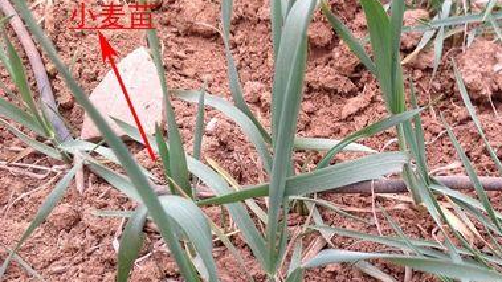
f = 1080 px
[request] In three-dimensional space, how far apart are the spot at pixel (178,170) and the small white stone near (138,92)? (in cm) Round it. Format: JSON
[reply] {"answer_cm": 12}
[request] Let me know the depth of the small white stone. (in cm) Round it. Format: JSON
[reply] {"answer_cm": 61}
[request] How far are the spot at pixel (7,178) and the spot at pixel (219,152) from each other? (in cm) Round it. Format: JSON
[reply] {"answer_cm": 11}
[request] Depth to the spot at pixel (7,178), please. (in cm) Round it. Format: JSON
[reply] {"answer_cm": 58}
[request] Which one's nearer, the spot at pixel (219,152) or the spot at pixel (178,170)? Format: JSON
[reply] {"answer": "spot at pixel (178,170)"}
